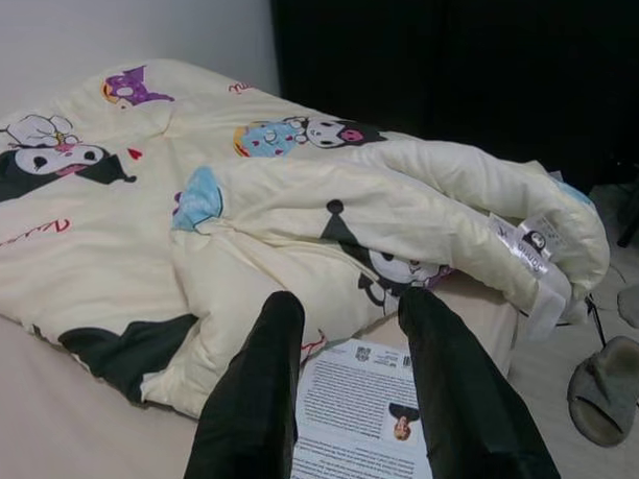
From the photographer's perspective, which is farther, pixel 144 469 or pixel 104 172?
pixel 104 172

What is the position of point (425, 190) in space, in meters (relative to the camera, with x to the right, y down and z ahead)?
(0.118, -0.054, 0.472)

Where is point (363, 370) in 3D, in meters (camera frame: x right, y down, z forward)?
(0.046, 0.136, 0.440)

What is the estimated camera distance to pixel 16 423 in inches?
16.42

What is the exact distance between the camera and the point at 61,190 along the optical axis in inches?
23.56

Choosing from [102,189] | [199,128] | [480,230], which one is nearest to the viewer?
[480,230]

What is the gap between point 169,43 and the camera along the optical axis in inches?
37.47

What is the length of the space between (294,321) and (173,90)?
844 millimetres

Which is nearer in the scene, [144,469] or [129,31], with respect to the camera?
[144,469]

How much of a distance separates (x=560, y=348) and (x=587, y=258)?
1.875ft

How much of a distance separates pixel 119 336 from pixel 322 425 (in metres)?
0.223

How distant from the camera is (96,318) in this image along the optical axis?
44.5 cm

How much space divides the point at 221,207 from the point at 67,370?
0.240 m

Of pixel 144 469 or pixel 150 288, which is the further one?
pixel 150 288

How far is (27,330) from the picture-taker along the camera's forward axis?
0.475 m

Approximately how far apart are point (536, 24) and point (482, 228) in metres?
0.708

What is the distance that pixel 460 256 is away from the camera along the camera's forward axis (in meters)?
0.471

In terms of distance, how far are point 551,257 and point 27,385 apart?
612 millimetres

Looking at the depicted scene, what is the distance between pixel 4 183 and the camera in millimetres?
610

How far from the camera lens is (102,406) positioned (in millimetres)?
427

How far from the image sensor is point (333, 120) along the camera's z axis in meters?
0.788

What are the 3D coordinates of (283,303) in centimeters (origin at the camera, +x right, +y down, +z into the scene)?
(-0.8, 1.5, 9.8)

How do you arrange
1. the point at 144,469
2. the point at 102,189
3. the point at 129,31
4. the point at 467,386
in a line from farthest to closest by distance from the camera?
the point at 129,31, the point at 102,189, the point at 144,469, the point at 467,386
